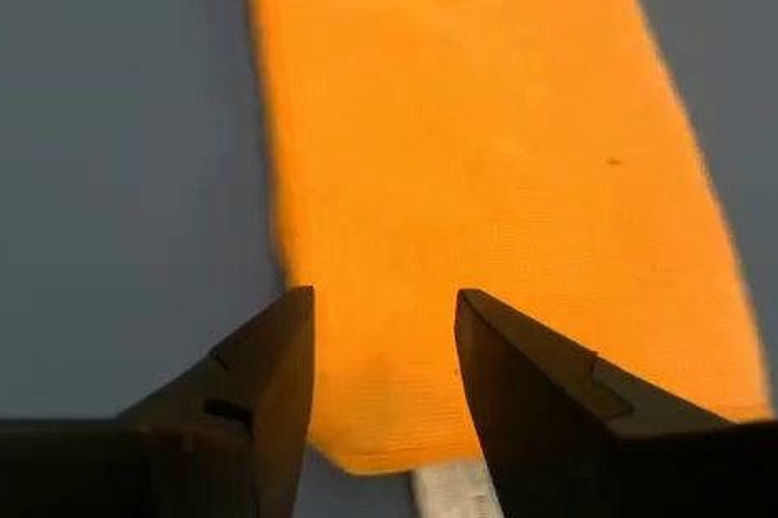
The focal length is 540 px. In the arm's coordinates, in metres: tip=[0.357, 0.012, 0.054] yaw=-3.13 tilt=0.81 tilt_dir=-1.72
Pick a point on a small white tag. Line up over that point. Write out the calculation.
Small white tag: pixel (444, 492)
Where the gripper would land: (342, 351)
Offset right in the picture ≈ 0.030 m
Offset up in the picture ≈ -0.034 m
Picture right, in the arm's axes = (cos(yaw), sin(yaw)) = (cos(-3.13), sin(-3.13)) = (-1.000, -0.012)
Picture up, in the arm's axes = (-sin(yaw), cos(yaw)) = (0.012, -1.000)
Move = offset right · picture right + offset up · picture up = 0.030 · (-1.000, -0.012) + (-0.034) · (0.012, -1.000) = (-0.030, 0.034) m
Goal = tip + move = (0.357, 0.012) + (-0.030, 0.034) = (0.327, 0.046) m
Length of the move = √((-0.030)² + 0.034²) = 0.045 m
Lined up before the move (within 0.02 m)? 0.045 ≥ 0.02, so no
